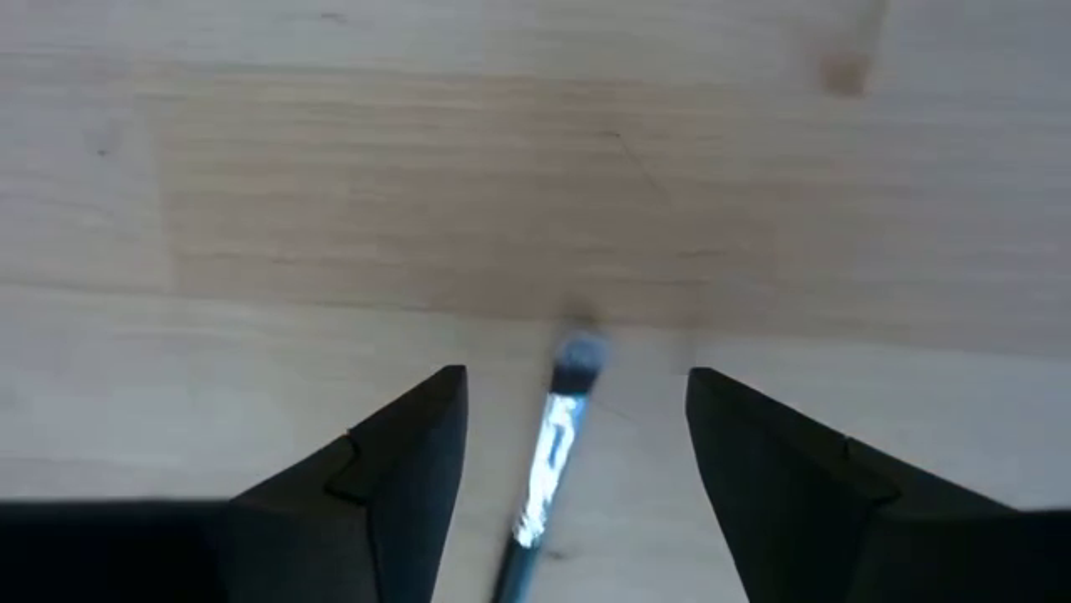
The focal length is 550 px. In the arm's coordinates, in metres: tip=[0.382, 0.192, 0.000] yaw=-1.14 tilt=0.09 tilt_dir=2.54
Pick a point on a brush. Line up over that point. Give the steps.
Brush: at (544, 469)
Spot straight below the gripper: (585, 369)
Offset right in the image ≈ -0.009 m
Offset up in the image ≈ -0.026 m
Image right, in the arm's axes = (cos(yaw), sin(yaw)) = (cos(-1.14), sin(-1.14)) = (0.418, -0.909)
Image up, in the arm's axes = (-sin(yaw), cos(yaw)) = (0.909, 0.418)
Move = offset right · image right + offset up · image up = -0.009 · (0.418, -0.909) + (-0.026) · (0.909, 0.418) = (-0.027, -0.003) m
Goal = tip + move = (0.382, 0.192) + (-0.027, -0.003) = (0.355, 0.189) m
Length of the move = √((-0.027)² + (-0.003)²) = 0.027 m
Already lined up (within 0.02 m)? 0.027 ≥ 0.02, so no
